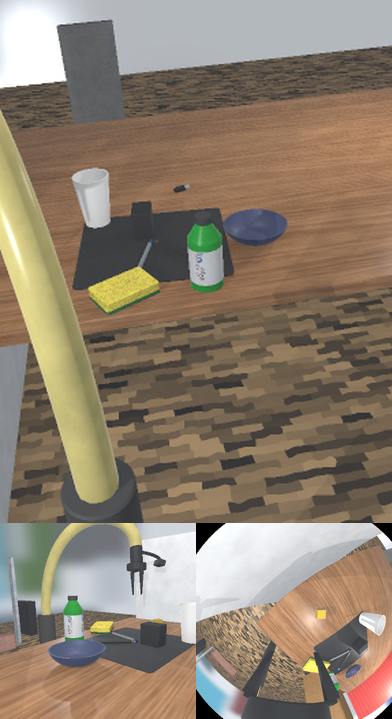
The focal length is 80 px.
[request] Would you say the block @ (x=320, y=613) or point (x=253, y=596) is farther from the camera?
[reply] point (x=253, y=596)
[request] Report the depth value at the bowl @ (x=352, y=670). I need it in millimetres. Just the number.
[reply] 342
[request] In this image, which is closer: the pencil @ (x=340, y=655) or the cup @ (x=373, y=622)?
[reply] cup
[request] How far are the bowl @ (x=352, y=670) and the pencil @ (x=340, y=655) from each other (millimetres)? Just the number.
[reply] 279
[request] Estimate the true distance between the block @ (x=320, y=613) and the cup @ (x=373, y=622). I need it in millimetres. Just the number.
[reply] 206
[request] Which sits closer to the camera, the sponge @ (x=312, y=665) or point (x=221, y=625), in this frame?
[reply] sponge @ (x=312, y=665)
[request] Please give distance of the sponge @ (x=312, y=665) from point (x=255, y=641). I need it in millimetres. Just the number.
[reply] 1106
